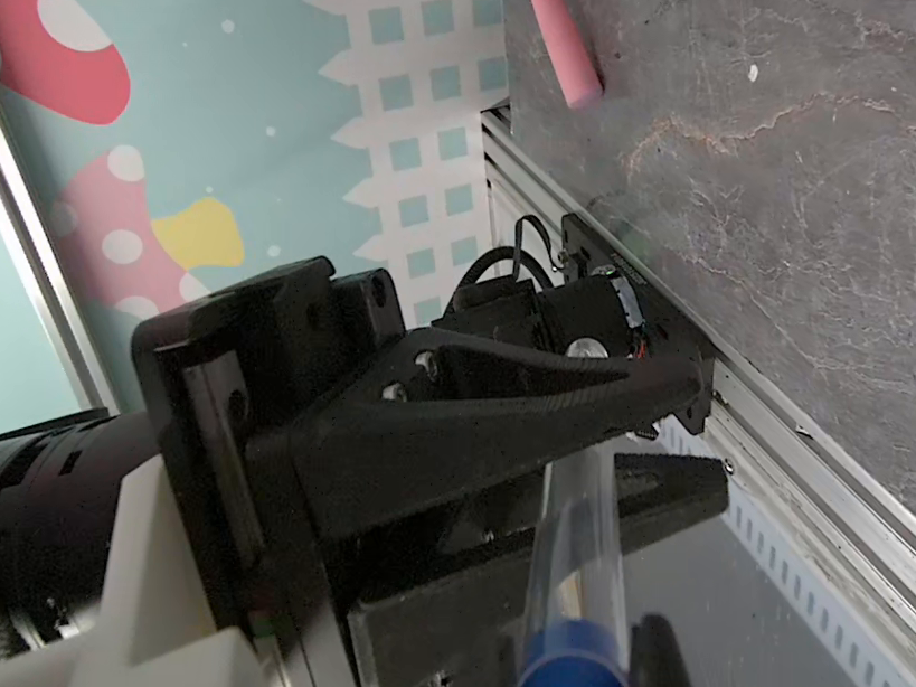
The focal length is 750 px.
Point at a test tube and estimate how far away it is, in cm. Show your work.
Location: (574, 669)
Edge pixels: (524, 648), (627, 649)
Size in the image = sqrt((627 - 524)^2 + (649 - 648)^2) = 103 px
Physical size ≈ 1.2 cm
Distance = focal length * physical size / size in the image = 750 * 1.2 / 103 = 8.7 cm
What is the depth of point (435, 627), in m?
0.149
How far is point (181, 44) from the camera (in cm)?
63.5
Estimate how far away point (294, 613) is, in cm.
14.7
